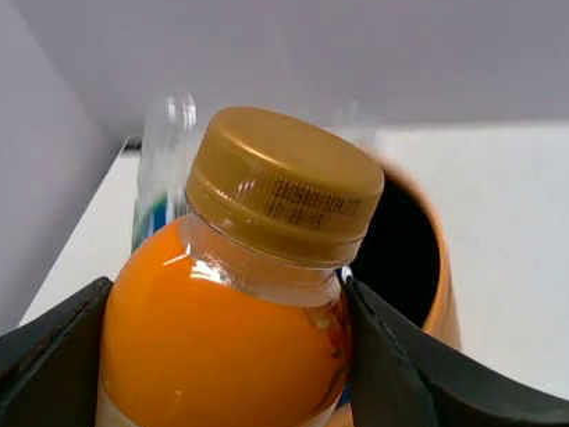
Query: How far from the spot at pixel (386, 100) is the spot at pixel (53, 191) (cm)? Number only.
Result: 53
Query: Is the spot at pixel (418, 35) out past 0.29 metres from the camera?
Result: Yes
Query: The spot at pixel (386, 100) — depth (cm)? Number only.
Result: 74
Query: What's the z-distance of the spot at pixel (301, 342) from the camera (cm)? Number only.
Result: 12
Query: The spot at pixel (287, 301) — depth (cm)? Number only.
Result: 12
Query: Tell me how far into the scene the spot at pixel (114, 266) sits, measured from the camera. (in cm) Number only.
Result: 76
